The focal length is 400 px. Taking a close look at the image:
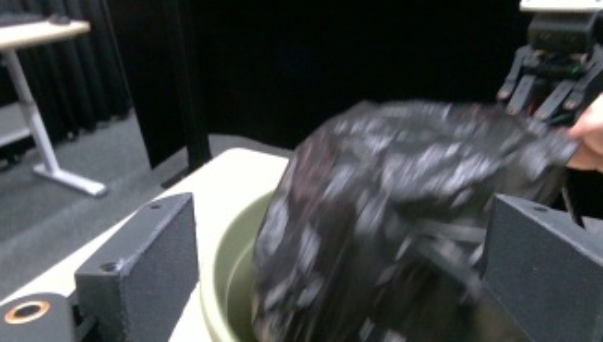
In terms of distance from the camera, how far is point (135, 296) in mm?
71

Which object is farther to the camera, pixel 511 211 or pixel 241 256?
pixel 241 256

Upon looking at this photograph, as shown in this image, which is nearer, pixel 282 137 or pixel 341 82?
pixel 341 82

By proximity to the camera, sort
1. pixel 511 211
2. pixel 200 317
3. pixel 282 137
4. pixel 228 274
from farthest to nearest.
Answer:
pixel 282 137 > pixel 200 317 > pixel 228 274 > pixel 511 211

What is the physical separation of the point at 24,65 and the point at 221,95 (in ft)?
3.939

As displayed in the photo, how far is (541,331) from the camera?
0.080m

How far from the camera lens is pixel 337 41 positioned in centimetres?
133.1

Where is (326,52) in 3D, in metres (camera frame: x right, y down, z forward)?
(0.085, -0.396, 1.369)

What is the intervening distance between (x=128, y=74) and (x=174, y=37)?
22.2 centimetres

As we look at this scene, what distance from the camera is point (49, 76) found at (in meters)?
2.229

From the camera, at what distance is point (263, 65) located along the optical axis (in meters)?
1.510

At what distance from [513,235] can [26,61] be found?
8.425ft

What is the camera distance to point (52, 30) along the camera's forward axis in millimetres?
1725

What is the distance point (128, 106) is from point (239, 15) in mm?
1574

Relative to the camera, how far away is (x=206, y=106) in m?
1.750

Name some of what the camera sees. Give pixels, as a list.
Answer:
- bag (404, 246)

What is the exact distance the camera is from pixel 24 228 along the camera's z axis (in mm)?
1638

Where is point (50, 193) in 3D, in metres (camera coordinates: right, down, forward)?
(-1.168, 0.104, 1.870)
